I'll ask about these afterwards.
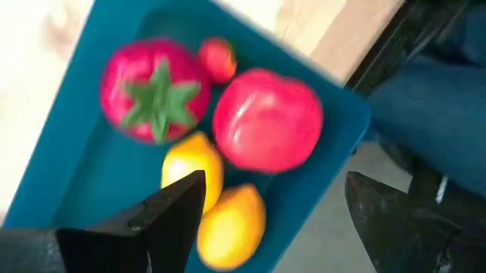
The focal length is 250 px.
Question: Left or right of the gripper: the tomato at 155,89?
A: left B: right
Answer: A: left

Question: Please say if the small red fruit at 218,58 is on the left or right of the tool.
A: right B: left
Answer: B: left

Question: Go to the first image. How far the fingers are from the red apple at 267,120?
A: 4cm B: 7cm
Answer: B: 7cm

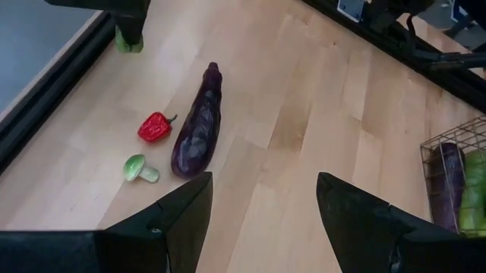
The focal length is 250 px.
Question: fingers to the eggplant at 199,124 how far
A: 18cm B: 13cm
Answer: A: 18cm

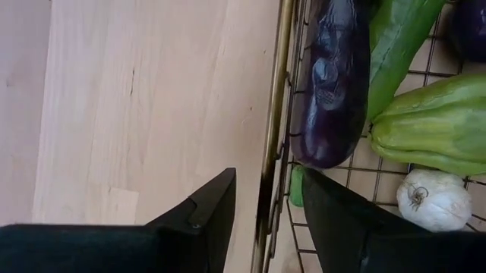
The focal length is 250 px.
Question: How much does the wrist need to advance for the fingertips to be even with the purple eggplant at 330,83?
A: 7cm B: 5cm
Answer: B: 5cm

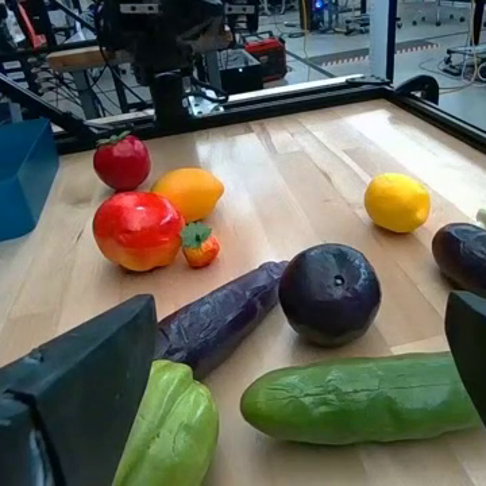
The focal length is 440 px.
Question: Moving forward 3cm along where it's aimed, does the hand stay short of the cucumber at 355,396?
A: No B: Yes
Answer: B: Yes

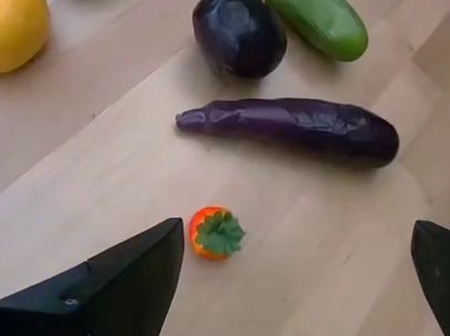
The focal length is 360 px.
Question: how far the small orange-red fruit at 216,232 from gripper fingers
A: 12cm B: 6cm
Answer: A: 12cm

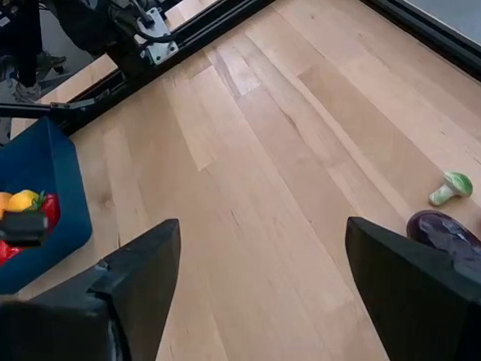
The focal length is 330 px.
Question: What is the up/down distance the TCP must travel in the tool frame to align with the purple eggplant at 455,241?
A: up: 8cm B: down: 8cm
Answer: B: down: 8cm

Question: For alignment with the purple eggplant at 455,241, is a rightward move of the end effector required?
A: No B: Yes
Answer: B: Yes

